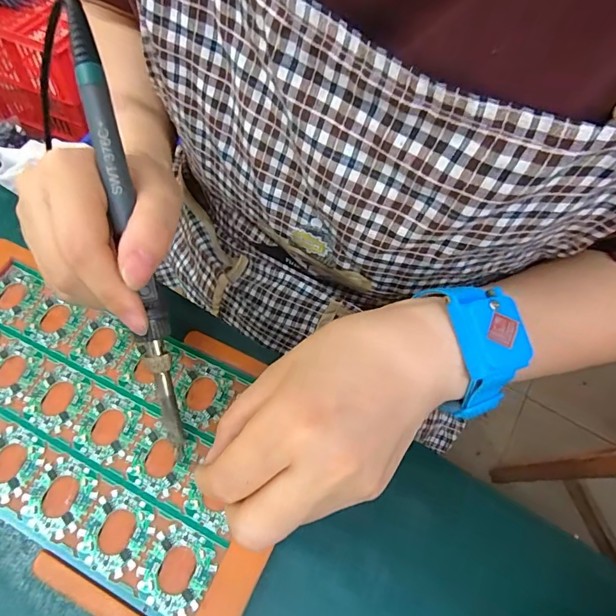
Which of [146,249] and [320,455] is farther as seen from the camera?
[146,249]

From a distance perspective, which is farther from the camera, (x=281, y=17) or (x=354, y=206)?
(x=354, y=206)

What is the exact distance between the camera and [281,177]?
218mm

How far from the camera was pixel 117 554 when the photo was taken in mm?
177

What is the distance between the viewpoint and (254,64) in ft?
0.63

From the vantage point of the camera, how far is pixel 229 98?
8.41 inches

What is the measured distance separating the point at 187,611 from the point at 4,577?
9.2cm

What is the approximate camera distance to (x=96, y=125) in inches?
6.87

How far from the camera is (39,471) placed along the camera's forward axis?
0.19m

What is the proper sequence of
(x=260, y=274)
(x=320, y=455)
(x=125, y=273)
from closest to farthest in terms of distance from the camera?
(x=320, y=455) < (x=125, y=273) < (x=260, y=274)

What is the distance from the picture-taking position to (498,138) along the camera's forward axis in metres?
0.16

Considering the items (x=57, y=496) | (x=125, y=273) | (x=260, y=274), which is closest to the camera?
(x=125, y=273)

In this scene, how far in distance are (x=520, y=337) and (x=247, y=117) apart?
158 millimetres

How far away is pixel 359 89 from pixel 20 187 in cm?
15.0

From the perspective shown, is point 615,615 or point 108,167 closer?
point 108,167

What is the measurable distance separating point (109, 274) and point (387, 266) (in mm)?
137

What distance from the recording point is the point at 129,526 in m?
0.18

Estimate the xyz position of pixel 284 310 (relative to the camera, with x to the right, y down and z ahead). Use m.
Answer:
(-0.020, 0.003, 0.319)

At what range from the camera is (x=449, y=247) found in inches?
8.17

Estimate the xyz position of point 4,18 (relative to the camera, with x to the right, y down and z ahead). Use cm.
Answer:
(-73.4, -69.3, 97.8)

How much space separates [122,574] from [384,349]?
156mm

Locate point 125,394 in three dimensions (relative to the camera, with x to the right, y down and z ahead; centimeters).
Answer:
(-10.2, 4.8, 21.8)

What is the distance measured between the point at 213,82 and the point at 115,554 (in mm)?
231
